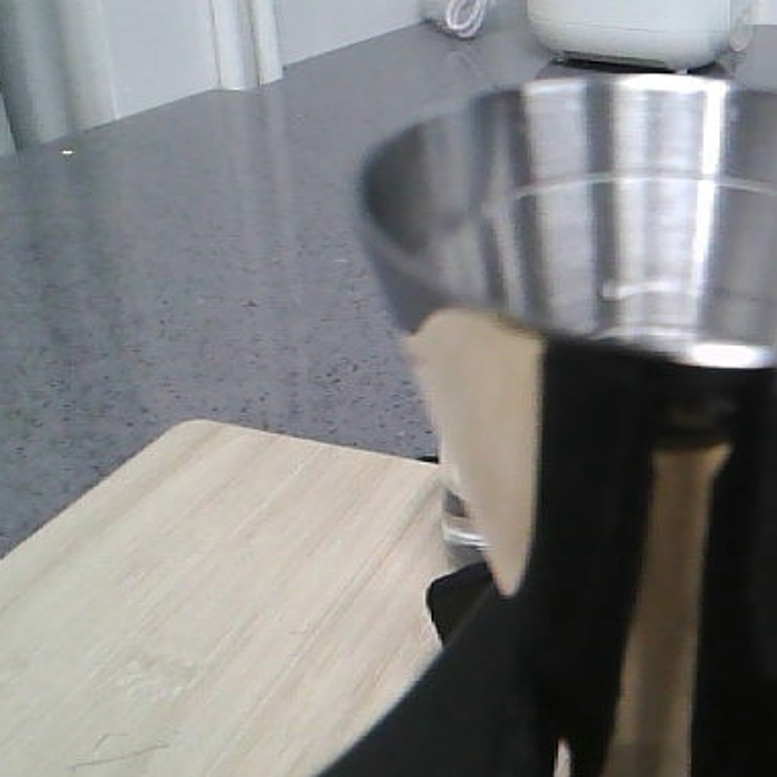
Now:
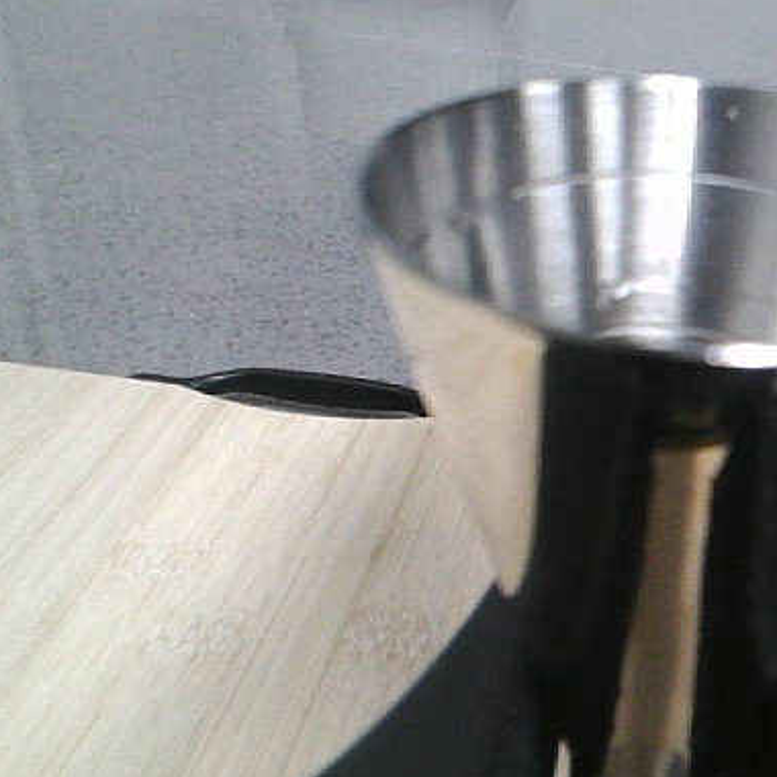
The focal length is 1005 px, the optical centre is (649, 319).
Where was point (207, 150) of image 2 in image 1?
hidden
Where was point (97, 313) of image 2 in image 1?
[370, 399]
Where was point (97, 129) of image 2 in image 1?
hidden
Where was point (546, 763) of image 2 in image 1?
on the gripper
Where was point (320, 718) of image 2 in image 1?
out of view
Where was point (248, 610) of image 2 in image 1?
hidden
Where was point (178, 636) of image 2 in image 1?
hidden
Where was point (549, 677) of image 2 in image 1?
on the gripper
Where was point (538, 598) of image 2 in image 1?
on the gripper
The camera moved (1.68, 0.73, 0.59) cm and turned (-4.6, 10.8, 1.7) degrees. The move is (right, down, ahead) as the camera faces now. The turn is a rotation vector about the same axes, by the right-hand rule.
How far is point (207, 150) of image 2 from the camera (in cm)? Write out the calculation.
In image 1: hidden, so can't triangulate
Estimated depth ≈ 50.8 cm
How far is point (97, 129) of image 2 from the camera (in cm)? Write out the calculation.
In image 1: hidden, so can't triangulate
Estimated depth ≈ 51.3 cm
